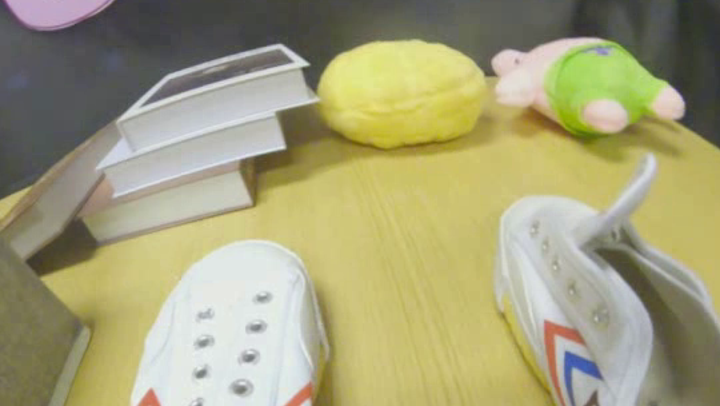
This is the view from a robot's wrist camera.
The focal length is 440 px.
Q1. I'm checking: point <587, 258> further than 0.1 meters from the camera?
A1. Yes.

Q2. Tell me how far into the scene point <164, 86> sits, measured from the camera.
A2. From where the picture was taken, point <164, 86> is about 0.486 meters away.

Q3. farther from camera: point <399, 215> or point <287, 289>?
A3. Of the two, point <399, 215> and point <287, 289>, the farther is point <399, 215>.

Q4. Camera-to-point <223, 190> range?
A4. By my estimate, point <223, 190> is 0.367 meters from the camera.

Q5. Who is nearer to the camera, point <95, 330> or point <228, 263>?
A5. Between point <95, 330> and point <228, 263>, the one more in the foreground is point <228, 263>.

